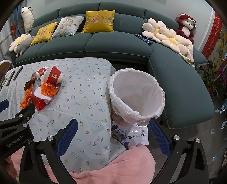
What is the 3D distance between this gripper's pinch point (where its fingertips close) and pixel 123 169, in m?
0.168

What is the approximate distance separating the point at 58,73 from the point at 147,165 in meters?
0.476

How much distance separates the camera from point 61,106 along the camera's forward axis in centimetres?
29.8

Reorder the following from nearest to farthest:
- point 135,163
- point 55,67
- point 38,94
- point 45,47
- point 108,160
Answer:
point 135,163 → point 108,160 → point 38,94 → point 55,67 → point 45,47

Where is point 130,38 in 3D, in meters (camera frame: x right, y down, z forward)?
(0.178, -0.634, 0.830)

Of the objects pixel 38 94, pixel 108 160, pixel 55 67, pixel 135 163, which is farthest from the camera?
pixel 55 67

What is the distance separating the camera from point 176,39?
85.4 cm

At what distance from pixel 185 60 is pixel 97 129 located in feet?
3.656

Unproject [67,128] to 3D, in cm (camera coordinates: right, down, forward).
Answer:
(-5.1, 3.6, 8.1)

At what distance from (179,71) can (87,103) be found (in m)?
0.757

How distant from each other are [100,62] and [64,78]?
0.732 feet

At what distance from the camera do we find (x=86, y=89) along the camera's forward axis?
0.357 meters

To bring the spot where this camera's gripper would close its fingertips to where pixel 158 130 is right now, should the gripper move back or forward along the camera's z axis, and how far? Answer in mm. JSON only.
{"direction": "back", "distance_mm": 45}

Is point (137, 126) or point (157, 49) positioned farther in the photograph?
point (157, 49)

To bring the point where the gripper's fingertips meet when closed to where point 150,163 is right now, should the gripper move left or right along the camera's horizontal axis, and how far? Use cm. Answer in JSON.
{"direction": "right", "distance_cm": 10.9}

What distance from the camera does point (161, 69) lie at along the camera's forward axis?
0.624m

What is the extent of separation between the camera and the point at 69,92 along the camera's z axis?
339 millimetres

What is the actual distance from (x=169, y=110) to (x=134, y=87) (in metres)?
0.272

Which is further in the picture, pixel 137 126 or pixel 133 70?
pixel 137 126

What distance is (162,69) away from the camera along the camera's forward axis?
61.3 centimetres

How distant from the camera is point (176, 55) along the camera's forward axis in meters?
0.763

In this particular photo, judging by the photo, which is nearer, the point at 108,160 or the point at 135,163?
the point at 135,163

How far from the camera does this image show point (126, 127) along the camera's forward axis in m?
0.513

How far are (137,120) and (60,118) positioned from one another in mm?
281

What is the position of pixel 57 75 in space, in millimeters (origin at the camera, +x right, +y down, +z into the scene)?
(-250, -86, 322)

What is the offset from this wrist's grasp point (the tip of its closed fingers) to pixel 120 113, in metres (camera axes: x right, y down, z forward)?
(0.021, 0.029, 0.184)

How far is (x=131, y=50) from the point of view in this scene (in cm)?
78.1
